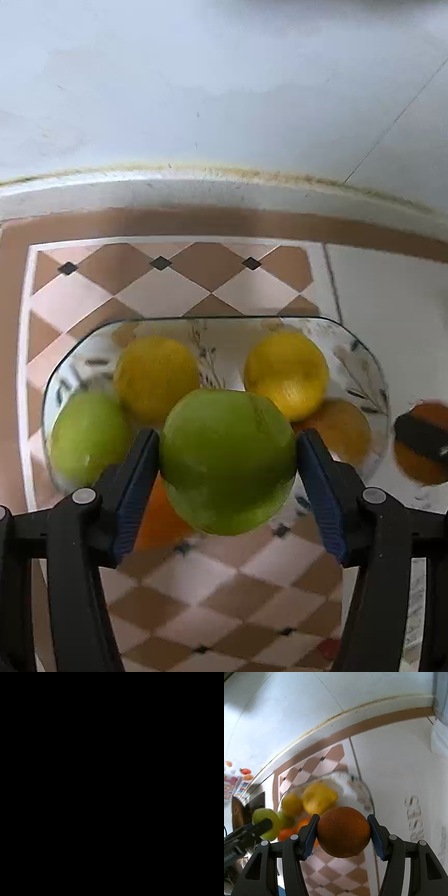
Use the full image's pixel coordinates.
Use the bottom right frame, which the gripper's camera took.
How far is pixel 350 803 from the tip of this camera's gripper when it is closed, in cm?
8.3

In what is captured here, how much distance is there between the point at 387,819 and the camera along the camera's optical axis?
6.91 inches

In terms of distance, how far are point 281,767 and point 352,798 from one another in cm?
30.3

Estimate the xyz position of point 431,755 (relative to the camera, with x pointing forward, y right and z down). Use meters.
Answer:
(0.149, 0.196, -0.063)

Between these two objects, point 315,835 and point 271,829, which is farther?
point 271,829

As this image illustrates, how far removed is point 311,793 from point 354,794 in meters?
0.082

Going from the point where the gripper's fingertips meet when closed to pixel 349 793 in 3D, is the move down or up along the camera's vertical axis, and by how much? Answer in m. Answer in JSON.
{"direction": "up", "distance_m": 0.023}

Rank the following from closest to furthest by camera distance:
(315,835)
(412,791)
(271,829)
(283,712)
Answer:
(315,835)
(271,829)
(412,791)
(283,712)

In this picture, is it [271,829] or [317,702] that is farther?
[317,702]

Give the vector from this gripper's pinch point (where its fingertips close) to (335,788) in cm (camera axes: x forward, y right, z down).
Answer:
(10.0, -1.1, -3.4)

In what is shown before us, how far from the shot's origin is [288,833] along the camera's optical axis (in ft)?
0.673

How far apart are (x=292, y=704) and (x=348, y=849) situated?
0.883 feet

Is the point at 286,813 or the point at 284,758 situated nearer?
the point at 286,813

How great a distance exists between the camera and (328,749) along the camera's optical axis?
10.79 inches

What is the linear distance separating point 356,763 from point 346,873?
0.261m

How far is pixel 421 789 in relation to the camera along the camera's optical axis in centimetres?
15.3

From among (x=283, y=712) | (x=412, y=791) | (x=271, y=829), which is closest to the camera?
(x=271, y=829)

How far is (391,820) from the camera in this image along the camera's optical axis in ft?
0.564

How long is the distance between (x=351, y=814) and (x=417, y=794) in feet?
0.492

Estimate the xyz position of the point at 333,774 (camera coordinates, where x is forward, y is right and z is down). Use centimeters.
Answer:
(21.9, -0.6, -2.0)

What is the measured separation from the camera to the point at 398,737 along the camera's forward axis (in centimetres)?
19.2

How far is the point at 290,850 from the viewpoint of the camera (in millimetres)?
61

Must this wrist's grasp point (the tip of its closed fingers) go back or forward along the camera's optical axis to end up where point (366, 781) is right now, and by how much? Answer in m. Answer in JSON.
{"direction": "forward", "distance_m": 0.083}

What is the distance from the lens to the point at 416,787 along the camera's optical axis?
0.523 ft

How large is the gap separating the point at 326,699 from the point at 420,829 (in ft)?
1.069

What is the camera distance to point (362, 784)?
0.182 m

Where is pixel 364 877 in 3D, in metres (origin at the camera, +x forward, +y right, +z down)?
(0.163, 0.060, 0.210)
